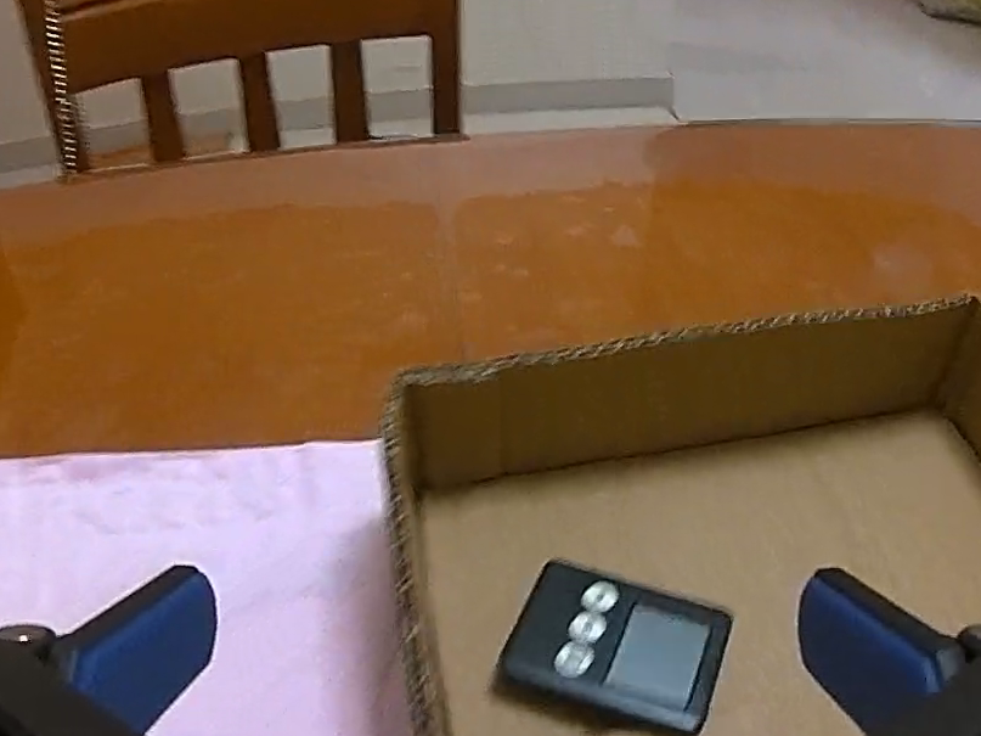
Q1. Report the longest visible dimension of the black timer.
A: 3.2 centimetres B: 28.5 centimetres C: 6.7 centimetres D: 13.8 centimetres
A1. C

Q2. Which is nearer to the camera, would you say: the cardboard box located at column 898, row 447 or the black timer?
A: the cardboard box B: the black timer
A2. B

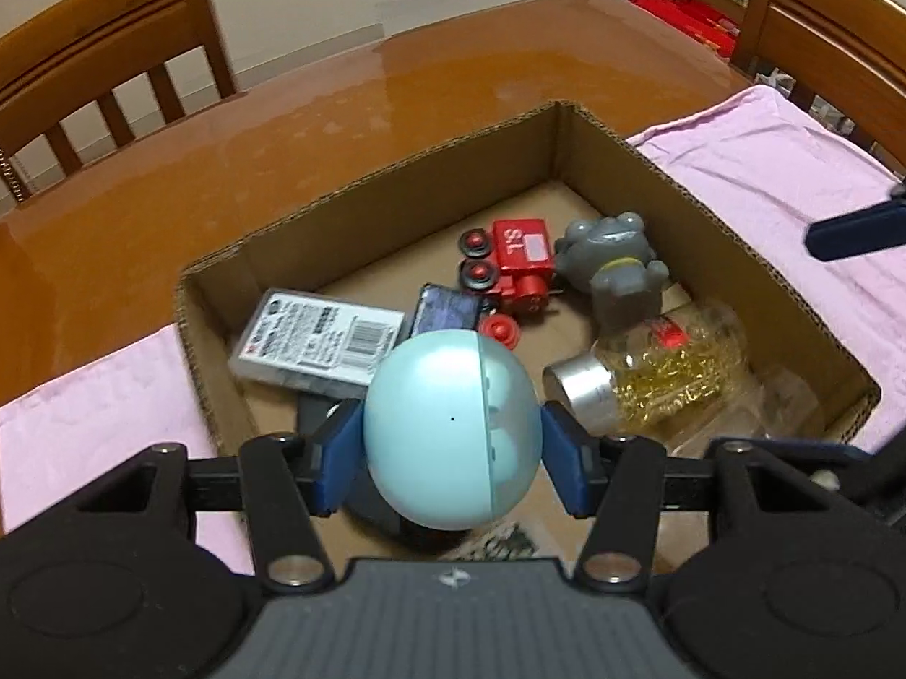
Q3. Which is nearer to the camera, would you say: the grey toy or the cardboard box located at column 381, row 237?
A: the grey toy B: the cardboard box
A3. A

